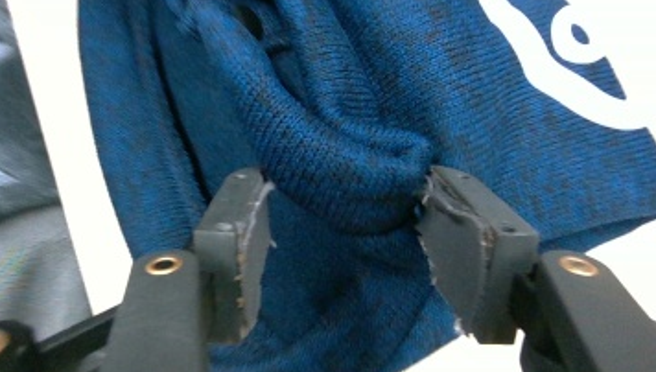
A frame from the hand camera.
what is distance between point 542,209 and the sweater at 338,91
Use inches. About 2.9 in.
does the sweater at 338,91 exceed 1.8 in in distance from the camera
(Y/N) Y.
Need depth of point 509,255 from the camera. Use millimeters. About 72 mm from the camera.
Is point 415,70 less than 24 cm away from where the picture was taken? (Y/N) Y.
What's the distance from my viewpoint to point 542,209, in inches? It's 5.0 in away.
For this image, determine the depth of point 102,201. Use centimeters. I'd say 15.9 cm.
